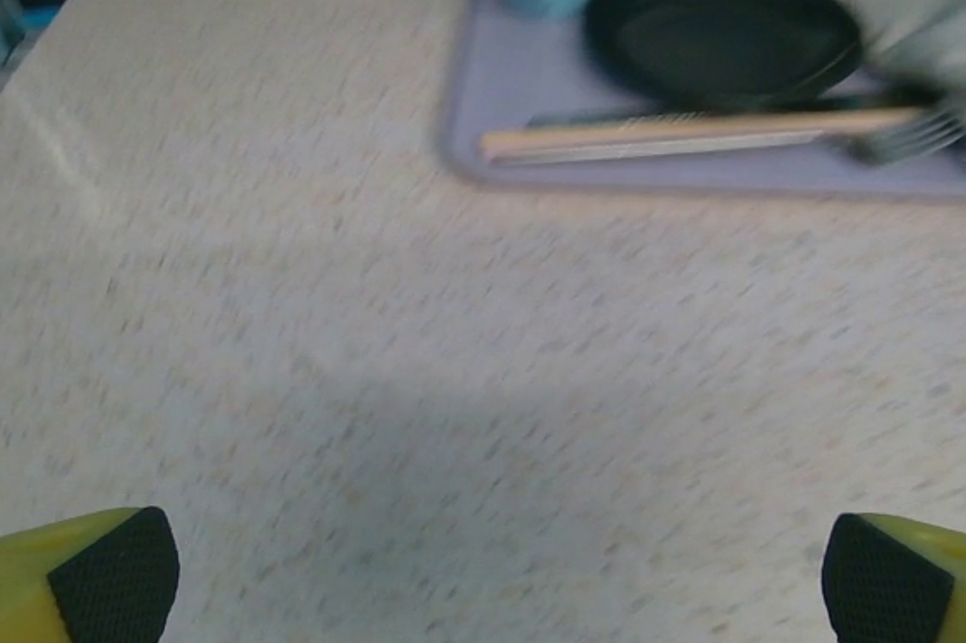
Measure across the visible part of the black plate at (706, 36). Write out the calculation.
Real size ≈ 14.6 cm
Edges: (587, 36), (860, 36)
Size in pixels = 860 - 587 = 273 px
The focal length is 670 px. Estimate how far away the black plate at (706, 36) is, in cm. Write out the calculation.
Distance from the camera = focal length · real size / size in pixels = 670 · 14.6 / 273 = 35.8 cm
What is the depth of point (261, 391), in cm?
26.0
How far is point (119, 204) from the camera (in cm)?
33.1
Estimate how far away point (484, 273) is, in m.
0.292
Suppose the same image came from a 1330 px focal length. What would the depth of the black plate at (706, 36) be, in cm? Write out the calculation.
Distance from the camera = focal length · real size / size in pixels = 1330 · 14.6 / 273 = 71.1 cm
